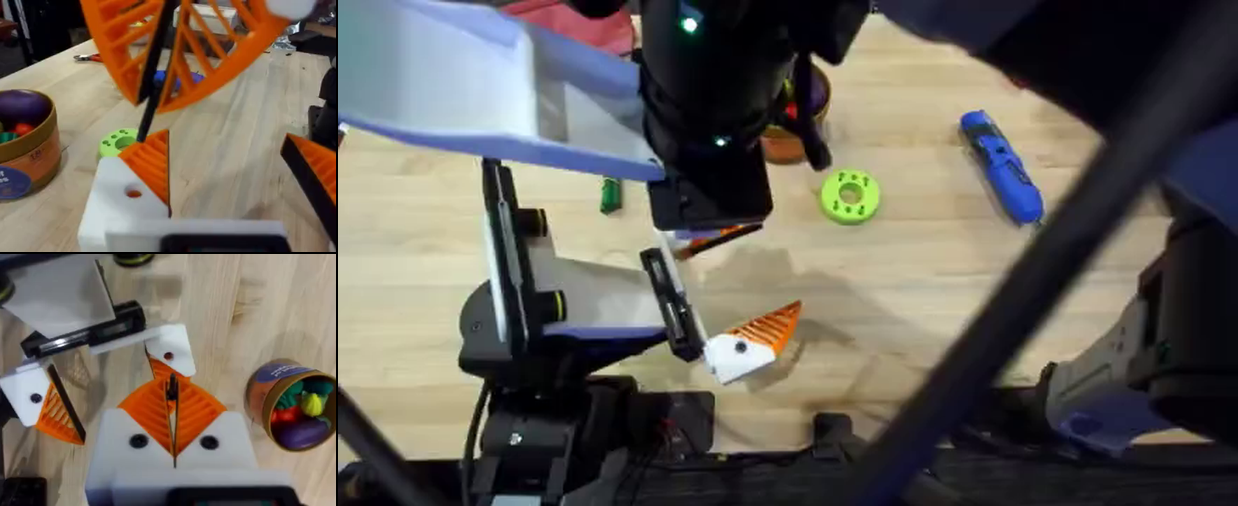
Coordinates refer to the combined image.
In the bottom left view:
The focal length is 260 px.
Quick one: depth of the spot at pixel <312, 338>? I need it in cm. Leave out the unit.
46.8
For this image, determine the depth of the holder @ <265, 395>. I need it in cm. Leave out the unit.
40.6
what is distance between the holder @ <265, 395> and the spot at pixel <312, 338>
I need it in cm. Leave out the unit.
16.1
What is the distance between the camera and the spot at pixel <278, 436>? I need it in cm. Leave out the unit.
42.8
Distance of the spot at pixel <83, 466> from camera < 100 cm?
Yes.
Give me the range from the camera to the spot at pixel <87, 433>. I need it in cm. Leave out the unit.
45.2
